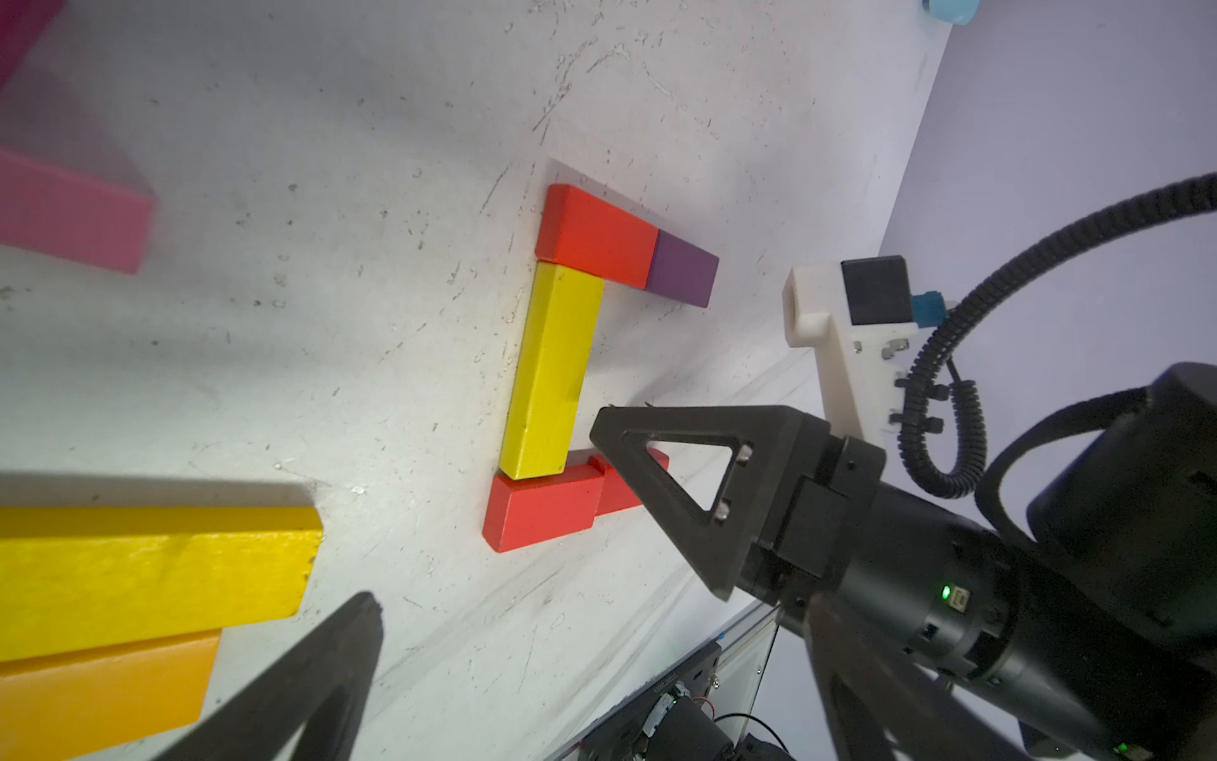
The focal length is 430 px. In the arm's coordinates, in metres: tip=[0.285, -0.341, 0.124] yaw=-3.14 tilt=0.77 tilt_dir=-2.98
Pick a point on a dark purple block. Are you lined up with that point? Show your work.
Dark purple block: at (682, 265)
Going straight down, the gripper lands at: (412, 441)
Gap right in the image ≈ 0.145 m
Gap up in the image ≈ 0.052 m
Image right, in the arm's axes = (cos(yaw), sin(yaw)) = (cos(-3.14), sin(-3.14)) = (-1.000, -0.002)
Image up, in the arm's axes = (-sin(yaw), cos(yaw)) = (0.002, -1.000)
Move = gap right × image right + gap up × image up = 0.145 × (-1.000, -0.002) + 0.052 × (0.002, -1.000) = (-0.145, -0.052) m
New position = tip + move = (0.285, -0.341) + (-0.145, -0.052) = (0.140, -0.393) m
Length of the move = √((-0.145)² + (-0.052)²) = 0.154 m
Lined up (within 0.02 m)? 0.154 ≥ 0.02, so no
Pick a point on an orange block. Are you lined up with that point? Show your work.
Orange block: at (593, 239)
Going straight down, the gripper lands at: (412, 441)
Gap right in the image ≈ 0.080 m
Gap up in the image ≈ 0.068 m
Image right, in the arm's axes = (cos(yaw), sin(yaw)) = (cos(-3.14), sin(-3.14)) = (-1.000, -0.002)
Image up, in the arm's axes = (-sin(yaw), cos(yaw)) = (0.002, -1.000)
Move = gap right × image right + gap up × image up = 0.080 × (-1.000, -0.002) + 0.068 × (0.002, -1.000) = (-0.080, -0.068) m
New position = tip + move = (0.285, -0.341) + (-0.080, -0.068) = (0.205, -0.409) m
Length of the move = √((-0.080)² + (-0.068)²) = 0.105 m
Lined up (within 0.02 m)? 0.105 ≥ 0.02, so no
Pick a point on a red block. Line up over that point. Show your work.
Red block: at (542, 508)
Going straight down, the gripper lands at: (412, 441)
Gap right in the image ≈ 0.049 m
Gap up in the image ≈ -0.047 m
Image right, in the arm's axes = (cos(yaw), sin(yaw)) = (cos(-3.14), sin(-3.14)) = (-1.000, -0.002)
Image up, in the arm's axes = (-sin(yaw), cos(yaw)) = (0.002, -1.000)
Move = gap right × image right + gap up × image up = 0.049 × (-1.000, -0.002) + (-0.047) × (0.002, -1.000) = (-0.049, 0.047) m
New position = tip + move = (0.285, -0.341) + (-0.049, 0.047) = (0.236, -0.294) m
Length of the move = √((-0.049)² + 0.047²) = 0.068 m
Lined up before moving (within 0.02 m)? 0.068 ≥ 0.02, so no
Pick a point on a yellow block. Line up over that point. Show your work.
Yellow block: at (564, 307)
Going straight down, the gripper lands at: (412, 441)
Gap right in the image ≈ 0.064 m
Gap up in the image ≈ 0.042 m
Image right, in the arm's axes = (cos(yaw), sin(yaw)) = (cos(-3.14), sin(-3.14)) = (-1.000, -0.002)
Image up, in the arm's axes = (-sin(yaw), cos(yaw)) = (0.002, -1.000)
Move = gap right × image right + gap up × image up = 0.064 × (-1.000, -0.002) + 0.042 × (0.002, -1.000) = (-0.064, -0.042) m
New position = tip + move = (0.285, -0.341) + (-0.064, -0.042) = (0.221, -0.383) m
Length of the move = √((-0.064)² + (-0.042)²) = 0.077 m
Lined up before moving (within 0.02 m)? 0.077 ≥ 0.02, so no
